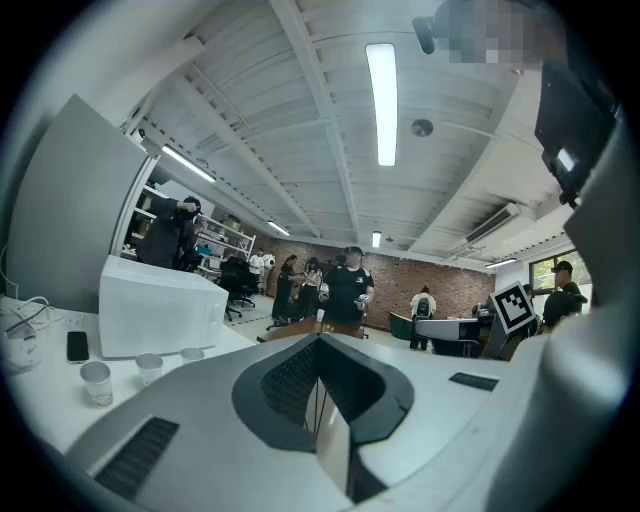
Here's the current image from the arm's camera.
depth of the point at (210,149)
Roughly 205.5cm.
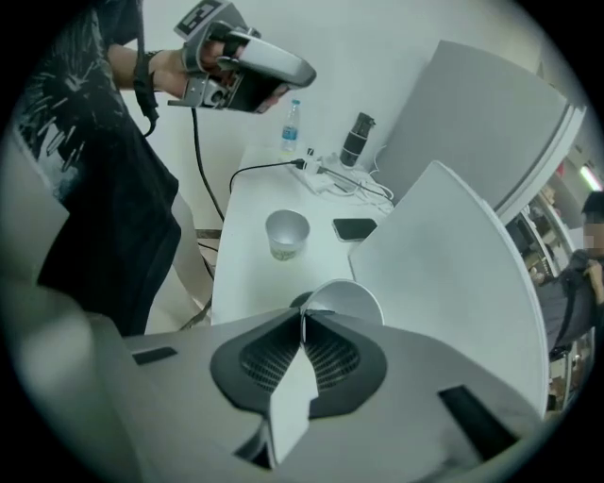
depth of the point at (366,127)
Roughly 50.2cm.
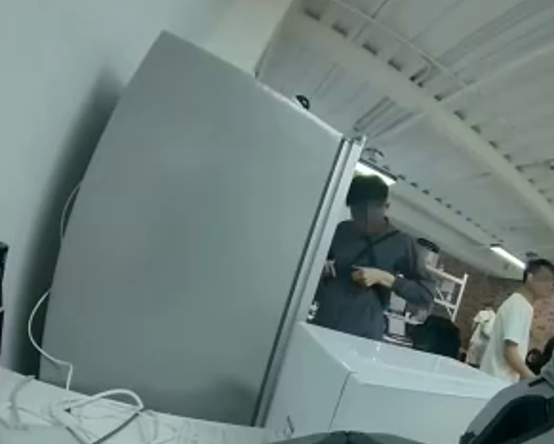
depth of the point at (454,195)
Roughly 341.9cm.
